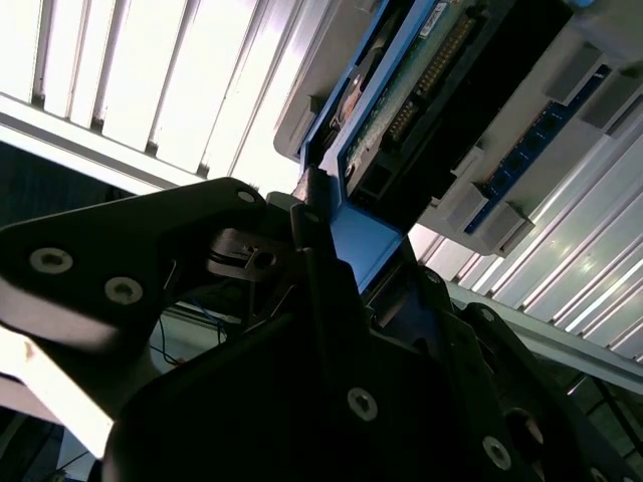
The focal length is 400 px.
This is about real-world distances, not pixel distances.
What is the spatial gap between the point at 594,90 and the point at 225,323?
1.104 meters

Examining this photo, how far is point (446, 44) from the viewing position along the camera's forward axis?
0.107 meters

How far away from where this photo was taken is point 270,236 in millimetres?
109

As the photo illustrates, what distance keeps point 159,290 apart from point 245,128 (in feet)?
0.768

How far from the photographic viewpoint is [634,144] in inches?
11.56

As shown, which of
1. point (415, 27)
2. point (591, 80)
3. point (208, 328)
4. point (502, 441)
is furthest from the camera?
point (208, 328)

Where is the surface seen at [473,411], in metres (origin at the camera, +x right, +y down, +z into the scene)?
(0.028, 0.032, 0.073)

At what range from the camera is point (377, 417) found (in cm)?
6.3

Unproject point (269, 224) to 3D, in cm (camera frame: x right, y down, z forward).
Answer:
(-1.4, -0.4, 11.1)

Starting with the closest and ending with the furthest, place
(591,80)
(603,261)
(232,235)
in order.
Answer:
1. (232,235)
2. (591,80)
3. (603,261)

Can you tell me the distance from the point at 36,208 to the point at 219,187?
1437 mm

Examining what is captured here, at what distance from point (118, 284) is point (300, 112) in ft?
0.738

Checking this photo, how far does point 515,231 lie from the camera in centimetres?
30.1

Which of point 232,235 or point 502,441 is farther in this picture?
point 232,235

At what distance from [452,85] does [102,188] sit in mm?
1302

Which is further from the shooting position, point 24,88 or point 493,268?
point 493,268

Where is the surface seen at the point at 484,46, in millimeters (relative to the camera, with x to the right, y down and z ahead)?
(43, -50, 102)

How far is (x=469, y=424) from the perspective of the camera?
7.0cm

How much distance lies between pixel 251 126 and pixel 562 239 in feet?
0.898

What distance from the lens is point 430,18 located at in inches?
4.80

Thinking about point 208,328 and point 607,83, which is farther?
point 208,328

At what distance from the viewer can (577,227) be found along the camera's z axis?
33.1 centimetres

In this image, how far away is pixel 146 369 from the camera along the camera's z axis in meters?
0.068
